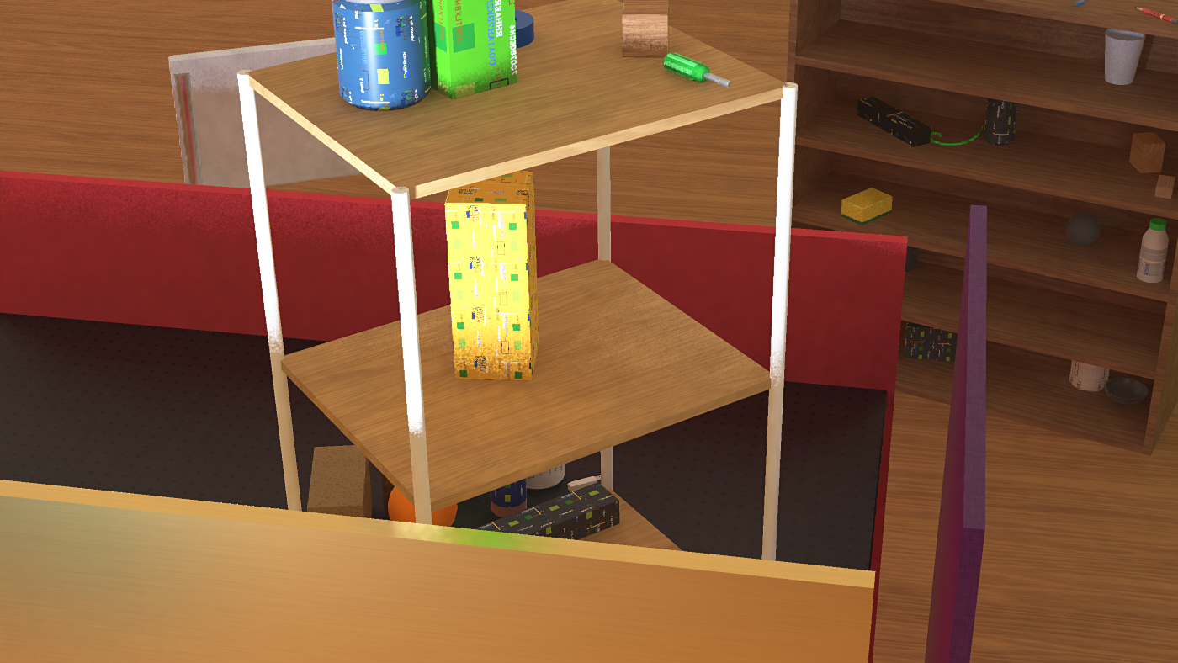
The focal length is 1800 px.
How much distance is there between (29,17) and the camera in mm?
5995

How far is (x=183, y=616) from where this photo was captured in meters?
1.419

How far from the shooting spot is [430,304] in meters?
2.477

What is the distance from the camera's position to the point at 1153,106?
3.360m

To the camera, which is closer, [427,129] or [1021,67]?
[427,129]

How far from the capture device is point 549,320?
6.286 ft

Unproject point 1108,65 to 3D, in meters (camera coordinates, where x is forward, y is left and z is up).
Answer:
(3.449, -0.997, 0.511)

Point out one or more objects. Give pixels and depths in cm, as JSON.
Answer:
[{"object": "box", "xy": [493, 278], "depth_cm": 175.3}, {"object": "cube", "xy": [645, 28], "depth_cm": 170.6}]

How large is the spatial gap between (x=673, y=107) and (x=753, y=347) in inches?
33.11

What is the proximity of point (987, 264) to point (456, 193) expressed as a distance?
2.365m

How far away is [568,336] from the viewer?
1887 mm

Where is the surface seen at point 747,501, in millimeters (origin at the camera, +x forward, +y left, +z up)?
(2183, -193, -207)

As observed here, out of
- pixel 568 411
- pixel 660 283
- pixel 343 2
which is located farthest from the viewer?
pixel 660 283

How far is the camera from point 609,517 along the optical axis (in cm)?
211.2

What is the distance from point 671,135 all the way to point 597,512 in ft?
10.079

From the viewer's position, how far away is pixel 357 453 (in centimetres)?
213.0

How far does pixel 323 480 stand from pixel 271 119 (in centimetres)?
144.2

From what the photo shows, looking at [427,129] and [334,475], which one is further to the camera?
[334,475]
